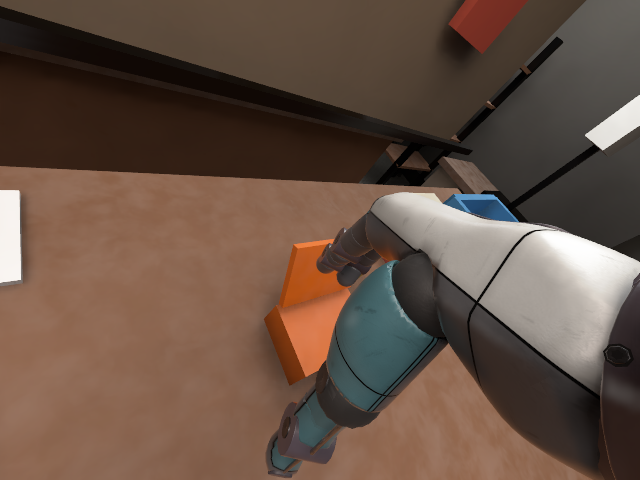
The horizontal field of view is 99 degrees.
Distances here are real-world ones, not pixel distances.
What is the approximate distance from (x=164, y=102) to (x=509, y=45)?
1.343m

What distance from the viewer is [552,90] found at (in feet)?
6.947

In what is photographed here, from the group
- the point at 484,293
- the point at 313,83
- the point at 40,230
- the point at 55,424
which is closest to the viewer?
the point at 484,293

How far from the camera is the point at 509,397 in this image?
0.065m

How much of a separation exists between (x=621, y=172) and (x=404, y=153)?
4.772 feet

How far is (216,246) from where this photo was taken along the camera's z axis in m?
0.450

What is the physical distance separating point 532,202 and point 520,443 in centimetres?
233.9

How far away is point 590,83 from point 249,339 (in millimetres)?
2863

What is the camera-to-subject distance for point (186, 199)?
1.559 ft

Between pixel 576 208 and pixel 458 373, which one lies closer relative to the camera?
pixel 458 373

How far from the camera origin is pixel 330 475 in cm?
34.0

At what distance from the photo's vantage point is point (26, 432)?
24.4cm

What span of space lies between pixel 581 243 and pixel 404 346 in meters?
0.056

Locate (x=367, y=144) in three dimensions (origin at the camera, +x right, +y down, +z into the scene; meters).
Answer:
(0.365, -0.735, 2.109)

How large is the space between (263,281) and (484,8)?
84.6cm

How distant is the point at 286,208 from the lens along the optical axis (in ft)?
1.938

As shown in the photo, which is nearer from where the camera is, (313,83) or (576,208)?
(313,83)

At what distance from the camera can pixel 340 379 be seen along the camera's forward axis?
0.351 feet

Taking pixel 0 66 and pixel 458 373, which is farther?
pixel 0 66

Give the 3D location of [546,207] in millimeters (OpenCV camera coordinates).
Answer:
(1830, -263, 2215)

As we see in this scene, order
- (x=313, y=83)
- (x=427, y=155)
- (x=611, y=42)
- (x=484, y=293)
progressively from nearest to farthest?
(x=484, y=293)
(x=313, y=83)
(x=611, y=42)
(x=427, y=155)

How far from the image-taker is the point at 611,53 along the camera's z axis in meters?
1.871

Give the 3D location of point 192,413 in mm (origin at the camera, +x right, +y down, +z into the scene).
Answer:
(-144, 195, 309)
